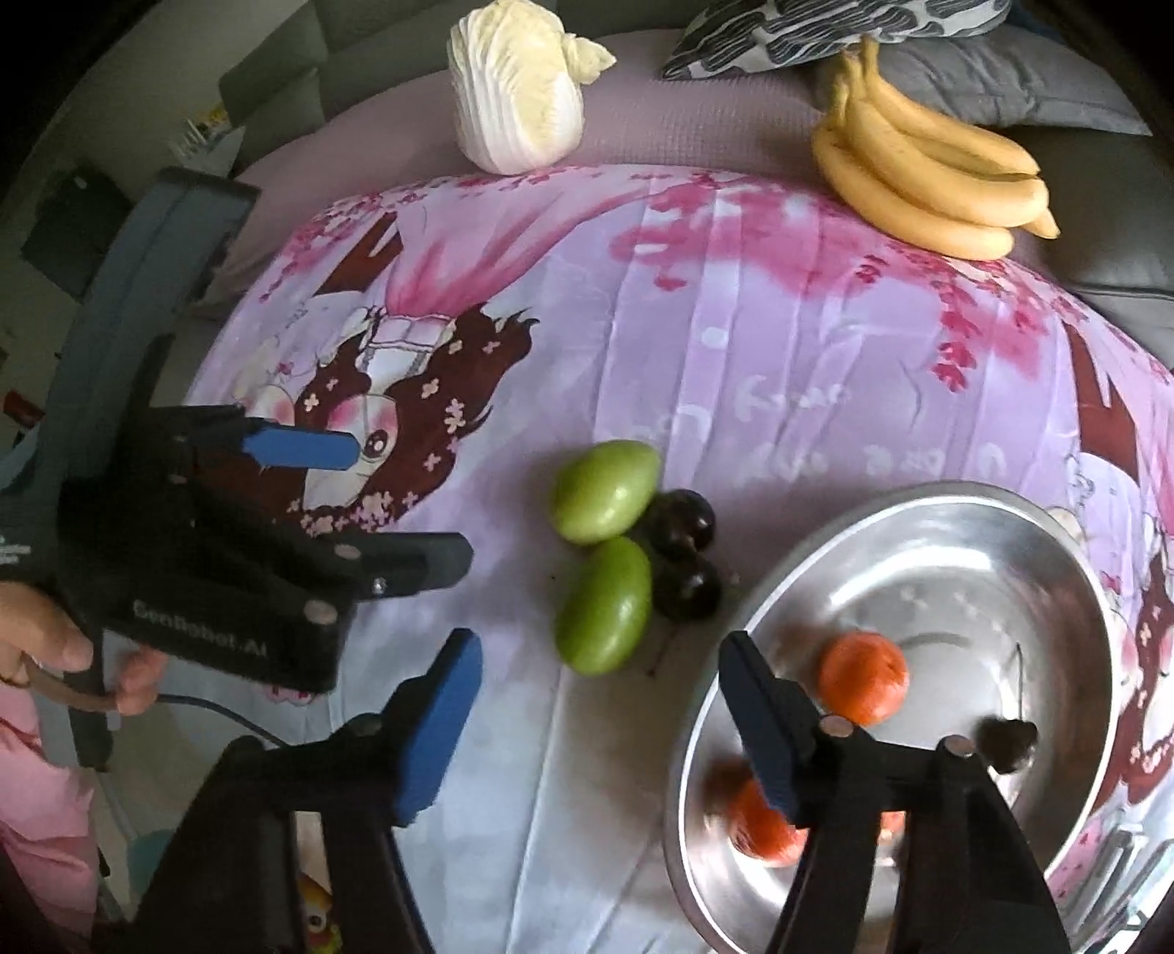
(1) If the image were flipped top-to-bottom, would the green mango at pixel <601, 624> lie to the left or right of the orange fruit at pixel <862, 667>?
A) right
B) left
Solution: B)
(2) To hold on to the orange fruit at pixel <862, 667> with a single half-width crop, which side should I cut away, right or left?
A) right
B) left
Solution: B)
